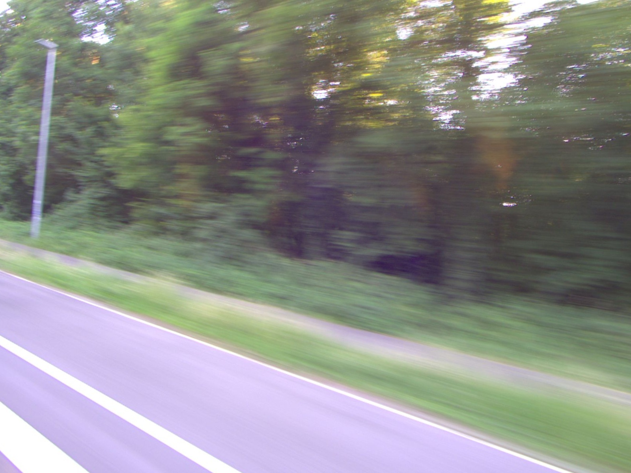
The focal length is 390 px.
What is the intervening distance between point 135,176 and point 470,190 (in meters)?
11.1

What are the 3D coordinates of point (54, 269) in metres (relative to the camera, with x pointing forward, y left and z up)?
(9.50, 6.23, -0.75)

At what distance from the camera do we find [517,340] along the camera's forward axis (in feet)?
24.7

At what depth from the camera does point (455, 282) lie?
1055 cm

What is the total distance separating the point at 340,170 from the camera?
1075cm

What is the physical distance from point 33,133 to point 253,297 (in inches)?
594

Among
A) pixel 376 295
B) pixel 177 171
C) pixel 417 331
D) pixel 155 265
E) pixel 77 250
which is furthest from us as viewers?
pixel 77 250

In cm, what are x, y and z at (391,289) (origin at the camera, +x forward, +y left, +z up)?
(1030, -204, -137)

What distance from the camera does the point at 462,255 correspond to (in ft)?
33.8

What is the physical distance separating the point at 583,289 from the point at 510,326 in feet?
10.8

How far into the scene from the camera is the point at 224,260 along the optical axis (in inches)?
497

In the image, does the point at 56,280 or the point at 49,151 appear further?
the point at 49,151

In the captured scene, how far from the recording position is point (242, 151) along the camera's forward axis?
14557 mm

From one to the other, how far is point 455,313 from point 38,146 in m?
20.2

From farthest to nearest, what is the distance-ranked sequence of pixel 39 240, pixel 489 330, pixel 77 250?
1. pixel 39 240
2. pixel 77 250
3. pixel 489 330

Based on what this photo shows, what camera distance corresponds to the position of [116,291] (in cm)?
817

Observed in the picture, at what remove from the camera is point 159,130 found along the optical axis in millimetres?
14370

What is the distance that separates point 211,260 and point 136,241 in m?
5.70

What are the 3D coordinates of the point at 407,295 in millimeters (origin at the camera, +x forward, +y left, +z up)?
(9974, -2407, -1483)

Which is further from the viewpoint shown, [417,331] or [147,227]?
[147,227]

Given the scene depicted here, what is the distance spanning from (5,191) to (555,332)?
28.3 meters

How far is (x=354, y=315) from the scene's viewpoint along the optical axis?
9157 millimetres

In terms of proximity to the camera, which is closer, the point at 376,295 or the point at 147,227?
the point at 376,295
